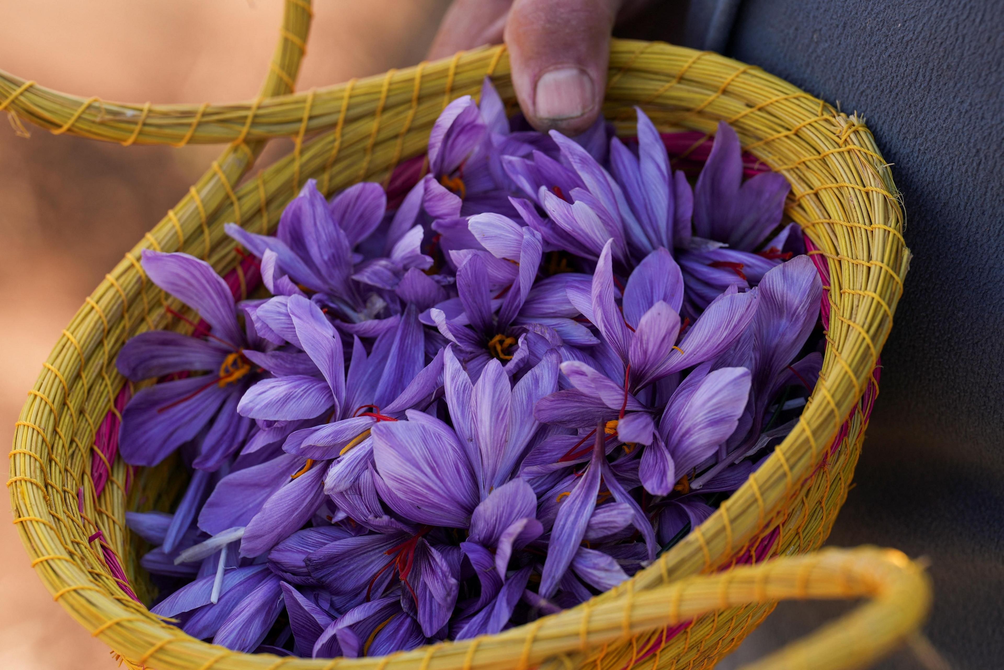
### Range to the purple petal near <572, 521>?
The depth is 24.0 centimetres.

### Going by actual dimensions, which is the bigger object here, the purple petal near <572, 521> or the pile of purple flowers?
The pile of purple flowers wins.

